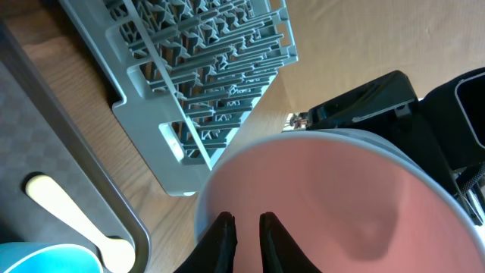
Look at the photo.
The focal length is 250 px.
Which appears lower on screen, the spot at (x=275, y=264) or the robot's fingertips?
In the image, the spot at (x=275, y=264) appears lower than the robot's fingertips.
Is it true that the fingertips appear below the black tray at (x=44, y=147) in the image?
Yes.
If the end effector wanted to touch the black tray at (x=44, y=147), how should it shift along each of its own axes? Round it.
Go 19 centimetres to the left, 4 centimetres down and 14 centimetres forward.
